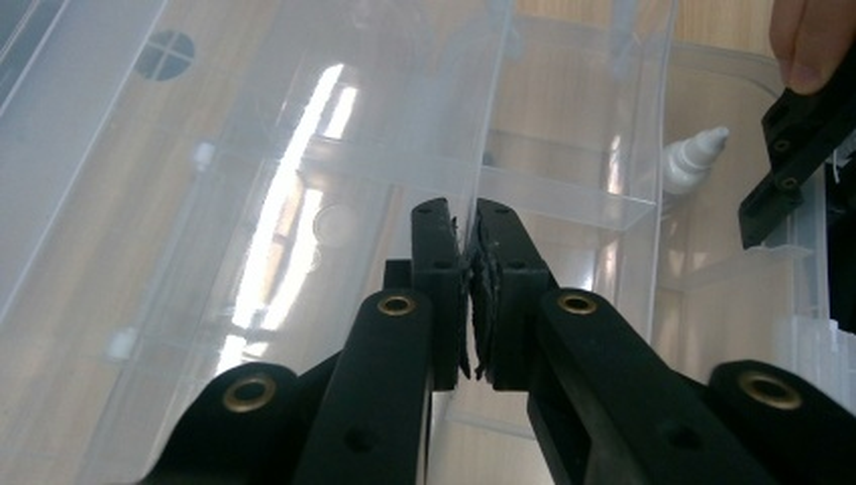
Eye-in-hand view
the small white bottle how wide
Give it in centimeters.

~2.8 centimeters

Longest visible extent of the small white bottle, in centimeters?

~4.6 centimeters

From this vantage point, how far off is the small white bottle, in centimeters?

~24.4 centimeters

